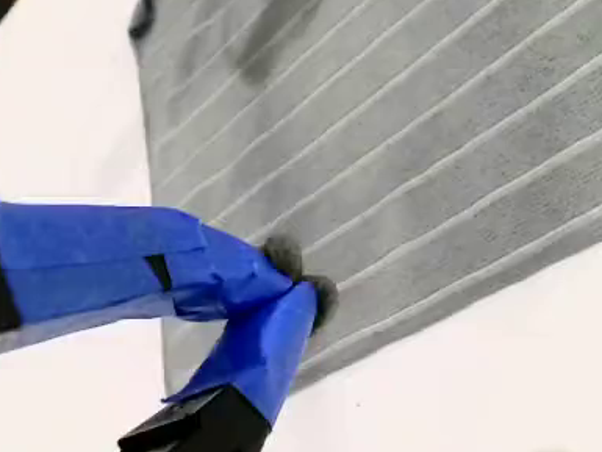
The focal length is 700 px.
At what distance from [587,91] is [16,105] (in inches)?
21.54

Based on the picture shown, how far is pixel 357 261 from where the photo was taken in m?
0.302

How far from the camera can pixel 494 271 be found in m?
0.253

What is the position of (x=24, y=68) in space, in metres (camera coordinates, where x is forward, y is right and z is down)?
(0.665, -0.250, -0.144)

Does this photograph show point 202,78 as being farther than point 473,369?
Yes

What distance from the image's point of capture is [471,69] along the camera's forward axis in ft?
0.926

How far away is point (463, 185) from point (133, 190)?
256 millimetres

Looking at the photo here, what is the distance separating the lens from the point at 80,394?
17.28 inches

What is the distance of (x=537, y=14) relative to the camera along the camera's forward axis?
0.265m

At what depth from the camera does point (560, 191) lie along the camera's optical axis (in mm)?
241

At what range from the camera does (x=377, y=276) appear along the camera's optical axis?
29.2 centimetres

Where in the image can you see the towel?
[430,78]

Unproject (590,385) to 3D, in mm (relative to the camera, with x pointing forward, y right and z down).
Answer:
(220, 92, 51)

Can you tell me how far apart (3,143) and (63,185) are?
5.98 inches

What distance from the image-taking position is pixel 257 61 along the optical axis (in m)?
0.390

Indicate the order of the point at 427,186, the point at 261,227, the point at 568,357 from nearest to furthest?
the point at 568,357
the point at 427,186
the point at 261,227

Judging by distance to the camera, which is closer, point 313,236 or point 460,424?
point 460,424

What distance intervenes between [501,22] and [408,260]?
4.02 inches
